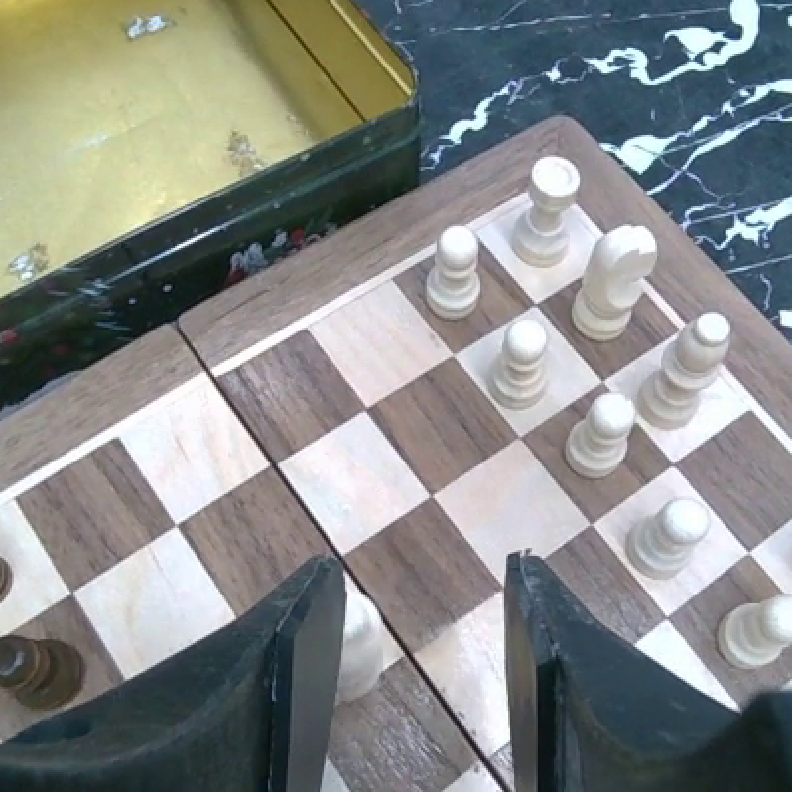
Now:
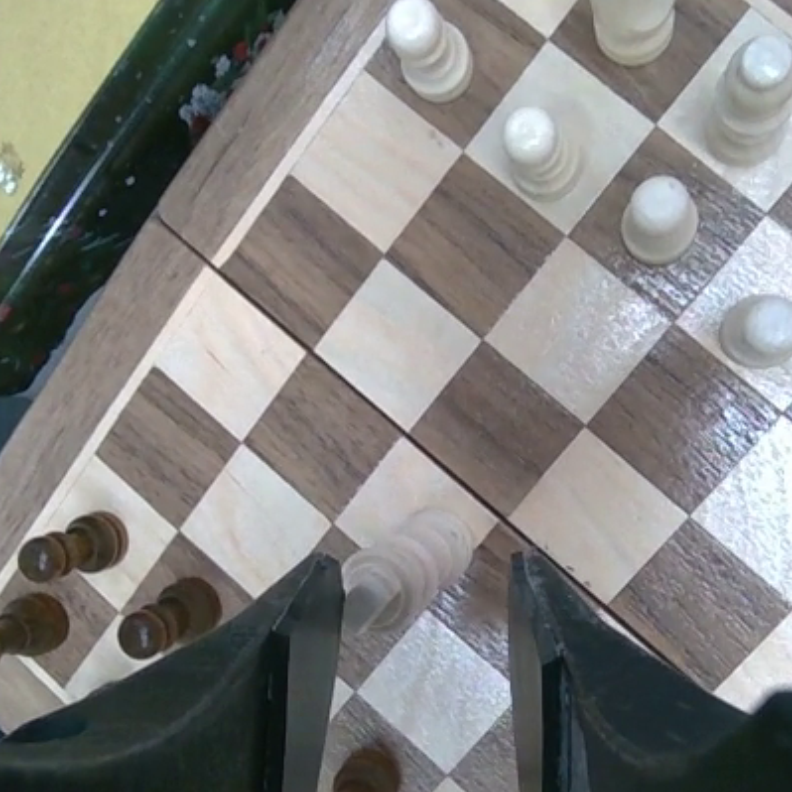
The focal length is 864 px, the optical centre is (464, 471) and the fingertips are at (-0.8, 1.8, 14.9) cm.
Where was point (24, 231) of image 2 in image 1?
[72, 276]
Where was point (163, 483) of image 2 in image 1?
[76, 543]
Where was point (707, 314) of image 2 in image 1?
[619, 524]
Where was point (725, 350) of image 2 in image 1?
[631, 554]
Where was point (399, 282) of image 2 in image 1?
[373, 433]
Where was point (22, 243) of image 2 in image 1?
[64, 285]
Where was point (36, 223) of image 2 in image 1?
[83, 276]
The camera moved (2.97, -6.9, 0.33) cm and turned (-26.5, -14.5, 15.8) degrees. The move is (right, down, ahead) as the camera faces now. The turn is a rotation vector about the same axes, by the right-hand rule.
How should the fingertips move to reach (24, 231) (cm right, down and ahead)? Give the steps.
Match in image 1: (72, 276)
Lens distortion: small
Without the rotation = (72, 276) rotated by (26.5, 14.5, -15.8) degrees = (162, -71)
Shift in y = -71 - 231 = -302 px
Pixels from centre = -71 - 471 = -542 px
Depth = (focal length * move down - pixels from centre * move ahead) / shift = (864 * (-6.9) - (-542) * 0.33) / (-302) = (-5961.6 - (-178.86)) / (-302) = -5782.74 / (-302) = 19.1 cm
Right of the camera = (x - centre x) * depth / focal length = (24 - 464) * 19.1 / 864 = -9.7 cm
Down from the camera = (y - centre y) * depth / focal length = (231 - 471) * 19.1 / 864 = -5.3 cm
Offset = (right, down, depth) - fingertips = (-9.7, -5.3, 19.1) - (-0.8, 1.8, 14.9) = (-8.9, -7.1, 4.2) cm
Between the fingers? no
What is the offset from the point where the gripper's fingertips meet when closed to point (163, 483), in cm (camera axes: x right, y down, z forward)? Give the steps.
Match in image 1: (76, 543)
Lens distortion: small
Without the rotation = (76, 543) rotated by (26.5, 14.5, -15.8) degrees = (284, 214)
Shift in y = 214 - 483 = -269 px
Pixels from centre = 214 - 471 = -257 px
Depth = (focal length * move down - pixels from centre * move ahead) / shift = (864 * (-6.9) - (-257) * 0.33) / (-269) = (-5961.6 - (-84.81)) / (-269) = -5876.79 / (-269) = 21.8 cm
Right of the camera = (x - centre x) * depth / focal length = (163 - 464) * 21.8 / 864 = -7.6 cm
Down from the camera = (y - centre y) * depth / focal length = (483 - 471) * 21.8 / 864 = 0.3 cm
Offset = (right, down, depth) - fingertips = (-7.6, 0.3, 21.8) - (-0.8, 1.8, 14.9) = (-6.8, -1.5, 6.9) cm
Between the fingers? no
